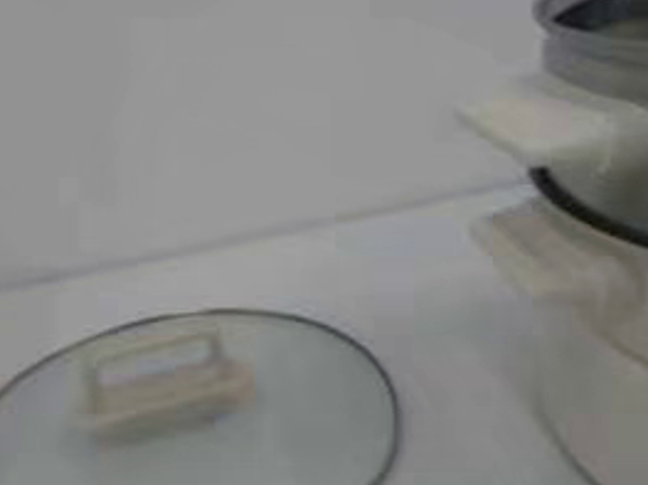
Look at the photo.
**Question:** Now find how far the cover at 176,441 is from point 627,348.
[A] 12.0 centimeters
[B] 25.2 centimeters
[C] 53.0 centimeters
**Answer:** [B] 25.2 centimeters

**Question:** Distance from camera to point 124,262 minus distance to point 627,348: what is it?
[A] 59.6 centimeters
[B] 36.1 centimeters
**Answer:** [B] 36.1 centimeters

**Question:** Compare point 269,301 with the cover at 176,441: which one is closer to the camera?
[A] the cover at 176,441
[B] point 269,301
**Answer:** [A] the cover at 176,441

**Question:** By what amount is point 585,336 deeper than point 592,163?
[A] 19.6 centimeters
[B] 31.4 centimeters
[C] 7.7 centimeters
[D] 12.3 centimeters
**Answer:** [C] 7.7 centimeters

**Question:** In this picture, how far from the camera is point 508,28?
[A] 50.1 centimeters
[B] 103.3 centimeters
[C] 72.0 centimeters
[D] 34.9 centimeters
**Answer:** [C] 72.0 centimeters

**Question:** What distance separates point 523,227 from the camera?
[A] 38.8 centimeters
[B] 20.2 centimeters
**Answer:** [A] 38.8 centimeters

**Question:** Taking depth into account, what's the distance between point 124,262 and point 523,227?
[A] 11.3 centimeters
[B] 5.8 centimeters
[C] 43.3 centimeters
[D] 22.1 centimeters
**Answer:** [C] 43.3 centimeters

